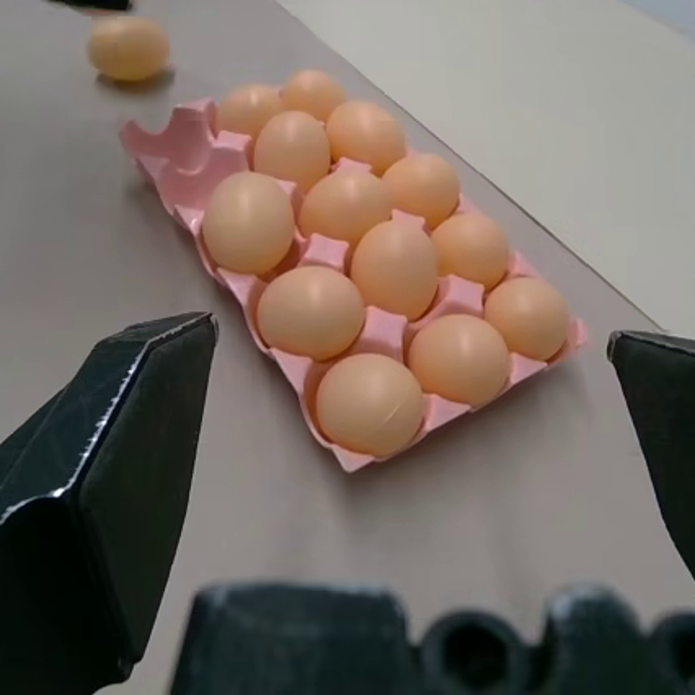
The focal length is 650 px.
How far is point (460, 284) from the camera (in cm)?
28.6
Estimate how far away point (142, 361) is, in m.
0.072
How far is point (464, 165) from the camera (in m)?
0.403
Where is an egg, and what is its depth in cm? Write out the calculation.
Pixel: (369, 405)
Opposite edges: (317, 390), (423, 417)
Span in pixels = √((423 - 317)² + (417 - 390)²) = 109 px
Physical span ≈ 4.0 cm
Distance = focal length · physical span / span in pixels = 650 · 4.0 / 109 = 23.9 cm
